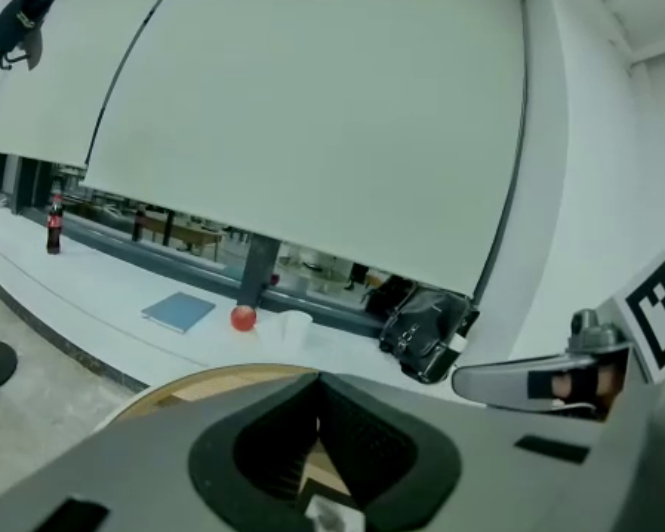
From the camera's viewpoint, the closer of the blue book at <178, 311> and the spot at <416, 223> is the blue book at <178, 311>.
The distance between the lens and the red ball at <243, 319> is 62.7 centimeters.
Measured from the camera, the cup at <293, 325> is 65.1 centimeters away.
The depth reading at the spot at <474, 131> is 73.4 centimeters.
